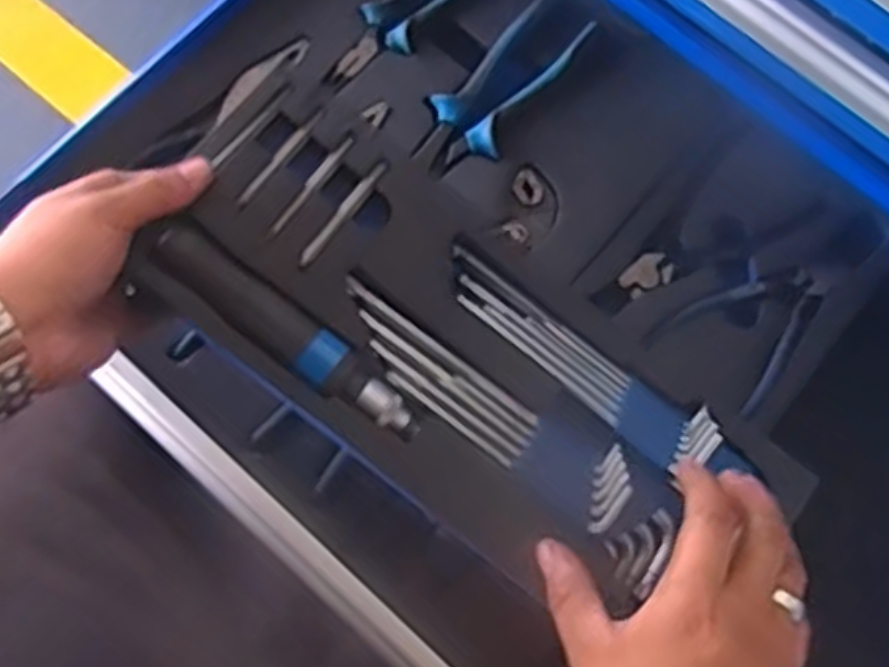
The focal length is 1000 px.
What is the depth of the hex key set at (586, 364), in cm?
55.4
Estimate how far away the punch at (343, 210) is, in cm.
54.0
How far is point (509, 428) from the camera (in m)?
0.54
